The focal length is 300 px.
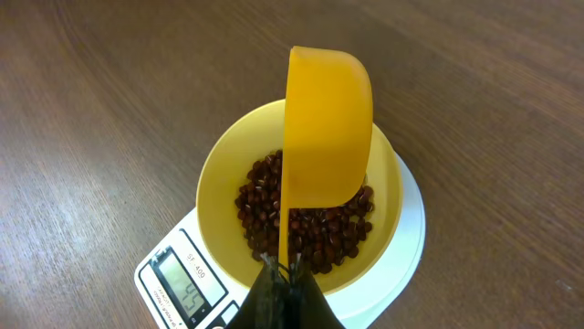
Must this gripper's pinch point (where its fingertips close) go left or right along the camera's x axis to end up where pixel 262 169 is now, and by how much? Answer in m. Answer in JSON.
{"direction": "left", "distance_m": 0.020}

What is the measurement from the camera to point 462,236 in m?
0.22

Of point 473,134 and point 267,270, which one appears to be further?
point 473,134

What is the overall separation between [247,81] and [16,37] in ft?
1.33

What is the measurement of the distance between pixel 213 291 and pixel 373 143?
15.8 cm

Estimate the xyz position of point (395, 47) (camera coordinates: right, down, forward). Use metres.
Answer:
(0.106, -0.115, 0.293)

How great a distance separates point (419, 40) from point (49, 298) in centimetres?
42.9

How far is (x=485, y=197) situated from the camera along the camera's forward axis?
0.22 m

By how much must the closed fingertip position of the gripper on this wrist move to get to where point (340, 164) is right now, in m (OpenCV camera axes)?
(0.019, -0.034, 0.012)

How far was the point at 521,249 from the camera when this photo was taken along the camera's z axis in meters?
0.21

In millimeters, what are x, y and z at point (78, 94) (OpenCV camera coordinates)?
(-267, -87, 370)

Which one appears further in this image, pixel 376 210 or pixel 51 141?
pixel 51 141

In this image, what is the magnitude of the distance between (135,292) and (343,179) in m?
0.24

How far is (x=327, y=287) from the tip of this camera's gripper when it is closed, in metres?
0.07

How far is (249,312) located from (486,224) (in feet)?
0.72

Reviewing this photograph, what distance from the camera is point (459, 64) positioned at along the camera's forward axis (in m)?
0.27

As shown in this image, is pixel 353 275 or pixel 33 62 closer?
pixel 353 275

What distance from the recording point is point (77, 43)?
41.0 cm

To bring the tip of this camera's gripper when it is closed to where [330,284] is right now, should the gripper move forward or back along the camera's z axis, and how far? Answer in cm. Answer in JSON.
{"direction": "forward", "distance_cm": 6.1}

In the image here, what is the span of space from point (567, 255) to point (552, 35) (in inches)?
7.62

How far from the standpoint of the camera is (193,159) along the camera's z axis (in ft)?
0.97

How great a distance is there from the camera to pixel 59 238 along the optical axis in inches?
11.58

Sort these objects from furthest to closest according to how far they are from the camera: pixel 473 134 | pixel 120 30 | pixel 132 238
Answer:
1. pixel 120 30
2. pixel 132 238
3. pixel 473 134

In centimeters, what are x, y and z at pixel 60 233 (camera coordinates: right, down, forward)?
(-23.1, 7.0, 29.6)

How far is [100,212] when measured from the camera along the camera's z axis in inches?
11.61

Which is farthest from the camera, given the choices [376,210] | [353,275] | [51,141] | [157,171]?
[51,141]

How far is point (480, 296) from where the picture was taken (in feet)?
0.66
